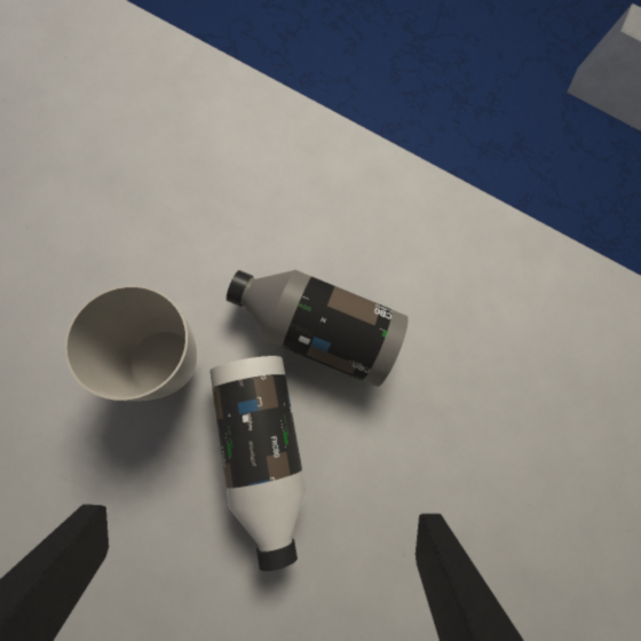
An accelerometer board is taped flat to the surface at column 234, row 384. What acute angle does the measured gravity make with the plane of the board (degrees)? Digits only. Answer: 69
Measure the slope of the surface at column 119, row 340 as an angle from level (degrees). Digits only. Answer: 81
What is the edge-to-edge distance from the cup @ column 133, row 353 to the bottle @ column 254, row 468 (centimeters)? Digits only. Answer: 1.2
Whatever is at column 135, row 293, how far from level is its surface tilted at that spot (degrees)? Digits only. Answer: 88
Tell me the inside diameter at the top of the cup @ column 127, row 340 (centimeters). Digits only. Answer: 7.6
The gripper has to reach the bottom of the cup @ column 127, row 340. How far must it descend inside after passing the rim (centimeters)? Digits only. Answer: 9.4
